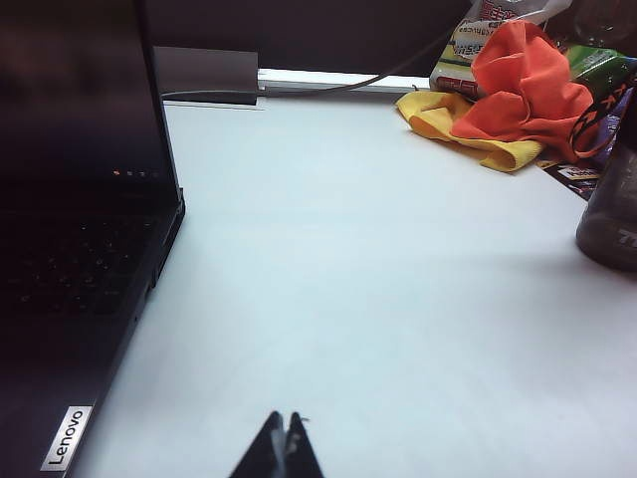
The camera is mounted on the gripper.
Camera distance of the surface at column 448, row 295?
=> 13.3 in
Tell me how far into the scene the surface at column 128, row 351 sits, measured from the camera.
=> 10.5 in
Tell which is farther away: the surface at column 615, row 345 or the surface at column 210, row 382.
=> the surface at column 615, row 345
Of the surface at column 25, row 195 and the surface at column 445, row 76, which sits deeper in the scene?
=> the surface at column 445, row 76
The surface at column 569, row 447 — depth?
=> 9.4 in
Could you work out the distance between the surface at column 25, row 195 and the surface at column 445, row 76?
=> 21.8 in
